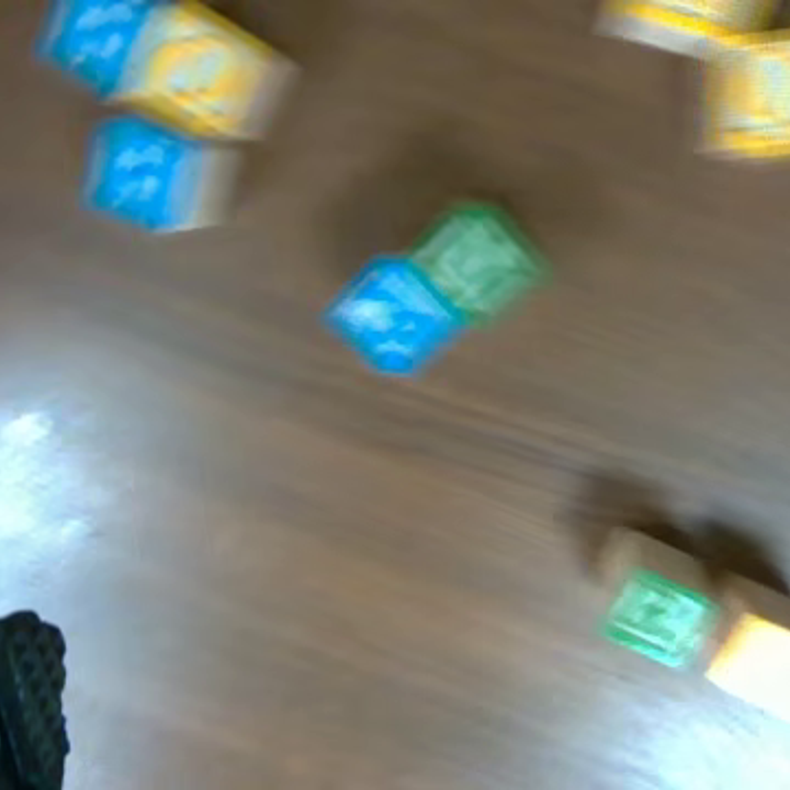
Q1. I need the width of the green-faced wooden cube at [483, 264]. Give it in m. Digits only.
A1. 0.03

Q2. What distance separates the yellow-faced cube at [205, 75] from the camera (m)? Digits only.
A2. 0.22

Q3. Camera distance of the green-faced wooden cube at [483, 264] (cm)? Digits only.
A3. 22

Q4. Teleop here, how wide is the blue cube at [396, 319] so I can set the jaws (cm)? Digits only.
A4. 4

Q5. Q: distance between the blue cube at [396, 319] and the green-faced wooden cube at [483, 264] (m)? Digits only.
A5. 0.03

